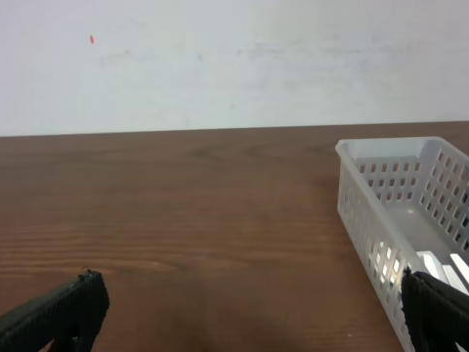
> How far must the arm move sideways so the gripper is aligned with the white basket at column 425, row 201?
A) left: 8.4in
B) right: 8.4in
B)
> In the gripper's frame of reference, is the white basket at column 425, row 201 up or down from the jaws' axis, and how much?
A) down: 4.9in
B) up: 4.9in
A)
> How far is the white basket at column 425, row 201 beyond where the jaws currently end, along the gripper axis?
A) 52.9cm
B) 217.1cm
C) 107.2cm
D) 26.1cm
D)
